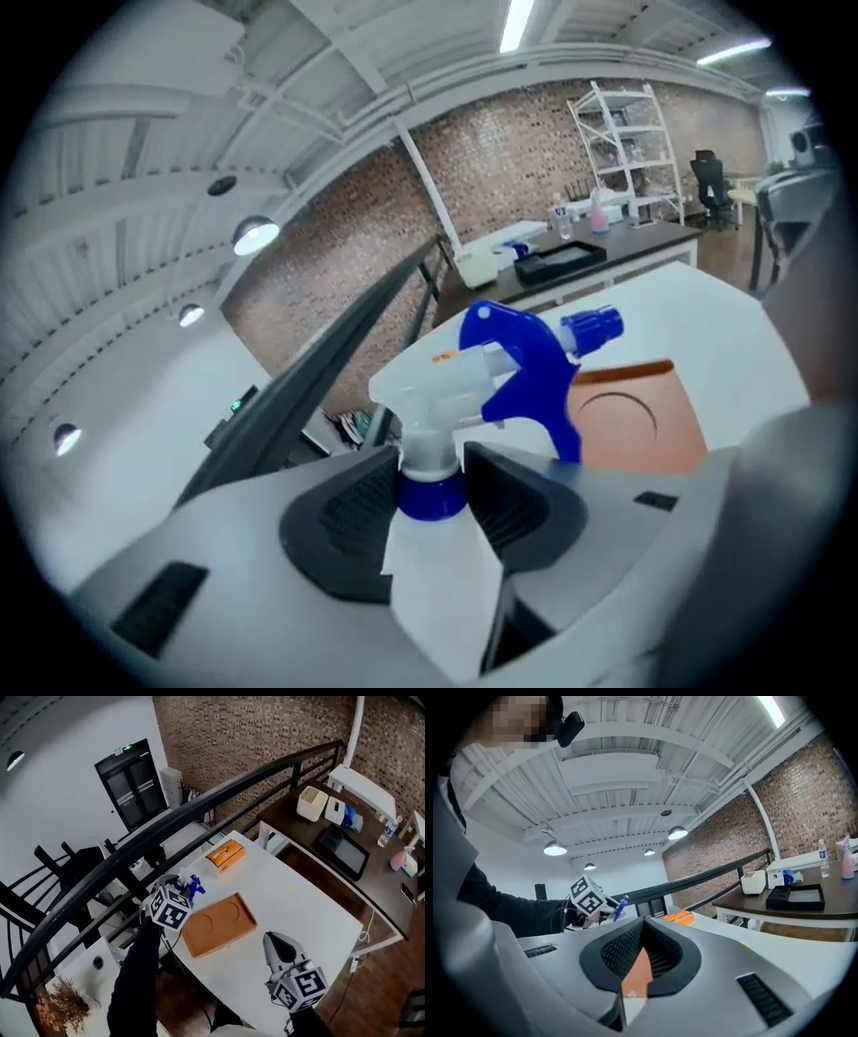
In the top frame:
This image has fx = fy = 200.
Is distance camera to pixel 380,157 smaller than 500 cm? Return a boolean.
true
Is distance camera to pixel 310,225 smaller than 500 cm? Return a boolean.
true
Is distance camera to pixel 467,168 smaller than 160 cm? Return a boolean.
false
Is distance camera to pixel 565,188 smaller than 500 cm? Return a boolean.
true
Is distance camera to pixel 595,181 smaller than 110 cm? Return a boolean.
false
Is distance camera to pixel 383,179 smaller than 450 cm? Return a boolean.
true
